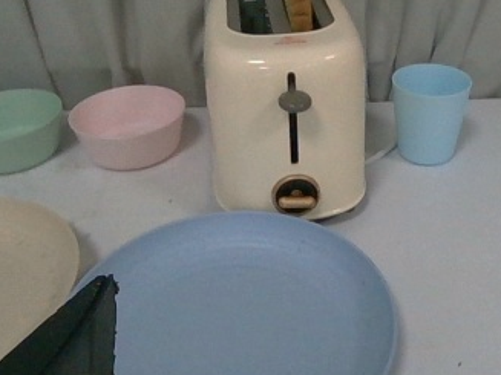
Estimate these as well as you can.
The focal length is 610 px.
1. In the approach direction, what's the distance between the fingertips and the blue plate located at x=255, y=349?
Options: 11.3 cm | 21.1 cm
21.1 cm
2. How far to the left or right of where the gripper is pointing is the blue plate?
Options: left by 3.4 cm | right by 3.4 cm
left by 3.4 cm
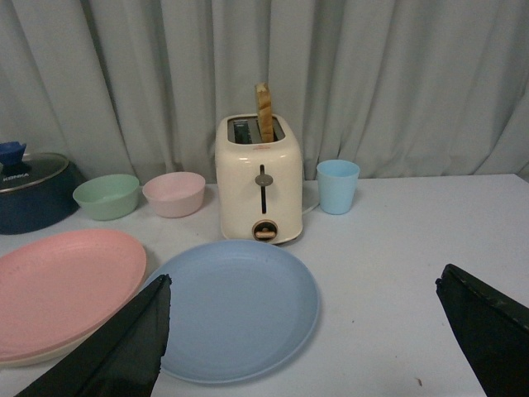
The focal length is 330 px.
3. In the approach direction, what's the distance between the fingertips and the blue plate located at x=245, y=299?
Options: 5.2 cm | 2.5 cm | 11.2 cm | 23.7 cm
23.7 cm
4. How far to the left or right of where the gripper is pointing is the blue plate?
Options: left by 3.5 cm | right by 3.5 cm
left by 3.5 cm
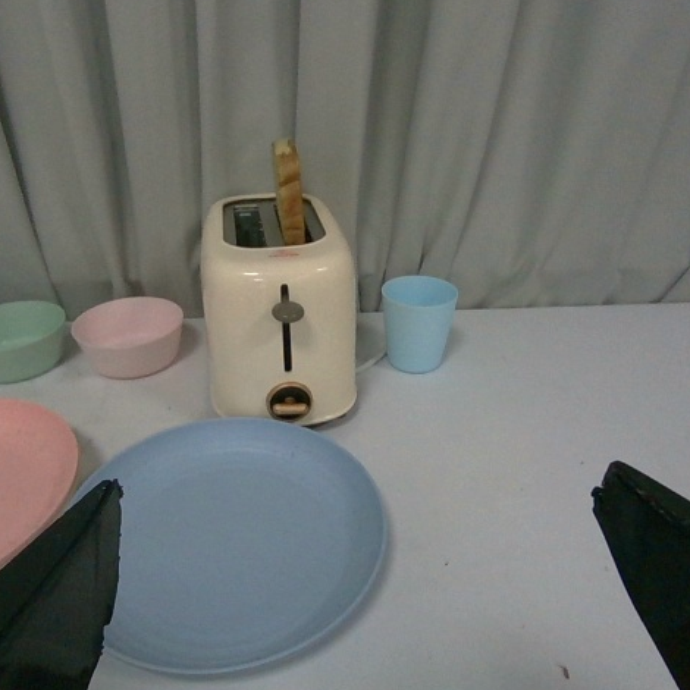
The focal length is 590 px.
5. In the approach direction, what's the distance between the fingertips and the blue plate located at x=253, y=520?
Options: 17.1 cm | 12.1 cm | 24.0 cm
24.0 cm
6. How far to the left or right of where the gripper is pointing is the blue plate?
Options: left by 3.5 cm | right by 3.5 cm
left by 3.5 cm
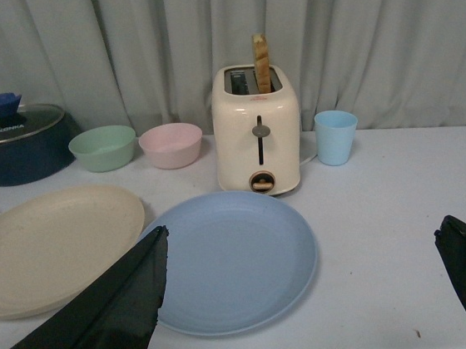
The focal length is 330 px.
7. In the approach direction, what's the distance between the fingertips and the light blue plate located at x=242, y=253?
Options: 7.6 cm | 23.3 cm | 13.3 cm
23.3 cm
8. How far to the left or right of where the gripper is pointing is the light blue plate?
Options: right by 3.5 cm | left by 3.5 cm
left by 3.5 cm
